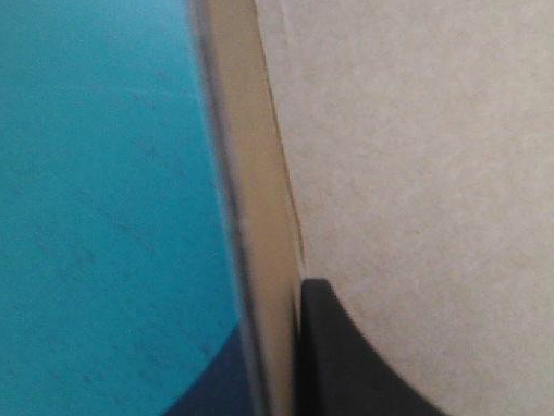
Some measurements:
camera range gap the spot at pixel (x=167, y=366) over the spot at pixel (x=553, y=4): 101 millimetres
distance camera to the spot at pixel (x=335, y=156): 237 millimetres
the spot at pixel (x=346, y=154) depth estimate: 236 millimetres
